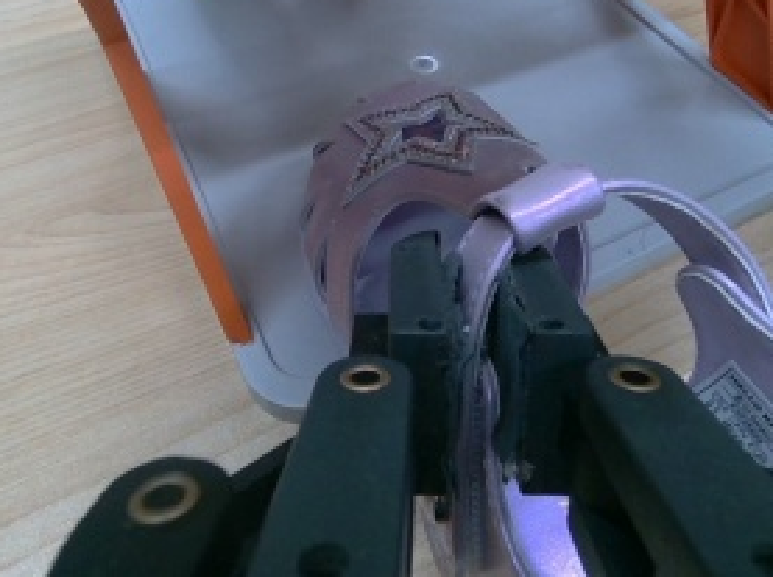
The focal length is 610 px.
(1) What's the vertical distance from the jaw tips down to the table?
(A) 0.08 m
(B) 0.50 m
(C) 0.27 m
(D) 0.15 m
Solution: (A)
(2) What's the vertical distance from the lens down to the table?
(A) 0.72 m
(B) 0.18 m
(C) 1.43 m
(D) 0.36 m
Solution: (B)
